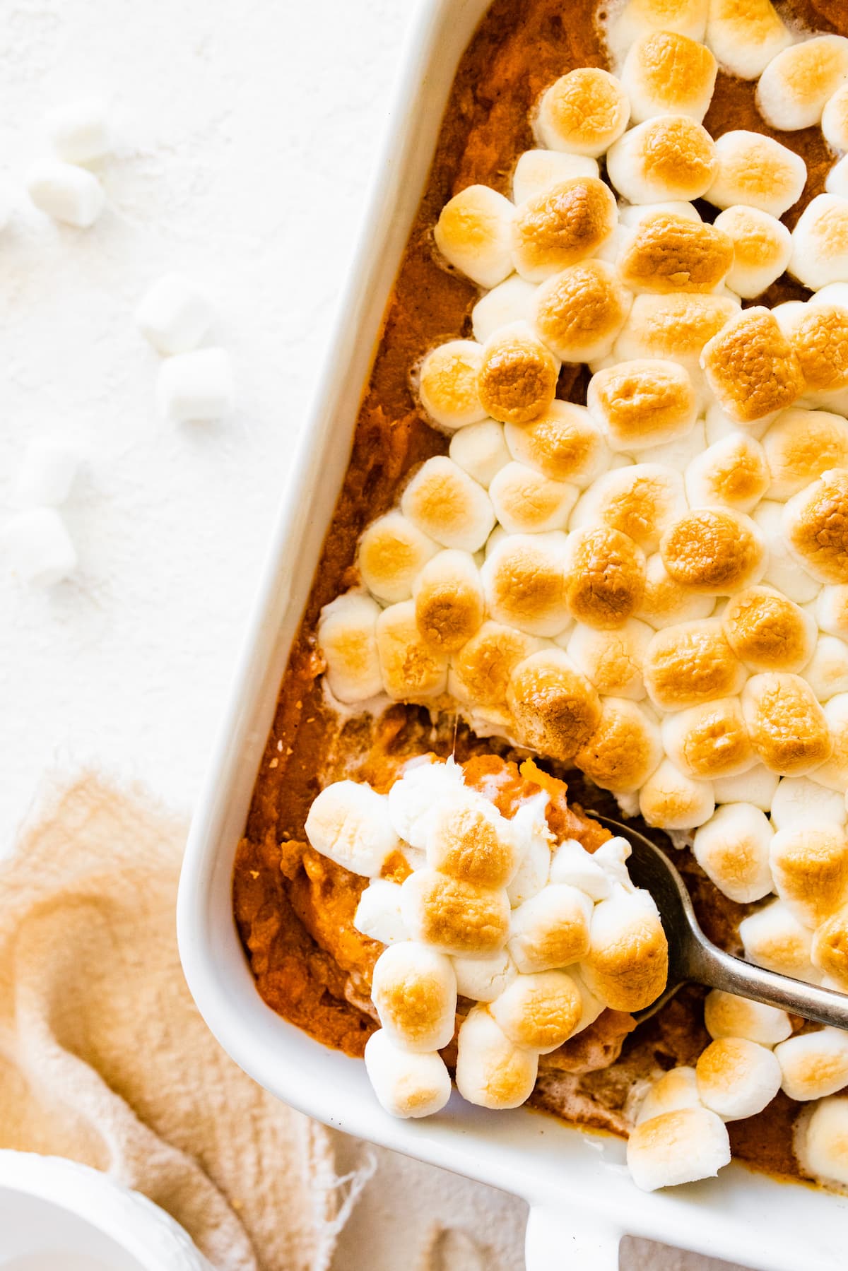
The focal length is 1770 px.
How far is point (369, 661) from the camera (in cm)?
24.1
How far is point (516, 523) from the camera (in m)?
0.24
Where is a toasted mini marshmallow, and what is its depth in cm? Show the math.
Position in the image: (673, 327)
Opposite edges: (613, 346), (739, 309)
Size in the image = √((739 − 613)² + (346 − 309)²) = 131 px
True size ≈ 1.7 cm
Distance from the camera = focal length × true size / size in the image = 1770 × 1.7 / 131 = 23.0 cm
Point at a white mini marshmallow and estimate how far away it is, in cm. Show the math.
Position in the image: (351, 647)
Opposite edges: (348, 593), (355, 701)
Size in the image = √((355 − 348)² + (701 − 593)²) = 108 px
True size ≈ 1.5 cm
Distance from the camera = focal length × true size / size in the image = 1770 × 1.5 / 108 = 24.6 cm
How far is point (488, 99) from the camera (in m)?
0.25
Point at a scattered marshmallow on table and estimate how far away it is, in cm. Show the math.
Position in the image: (173, 314)
Opposite edges: (169, 273), (177, 352)
Size in the image = √((177 − 169)² + (352 − 273)²) = 79 px
True size ≈ 1.2 cm
Distance from the camera = focal length × true size / size in the image = 1770 × 1.2 / 79 = 26.9 cm
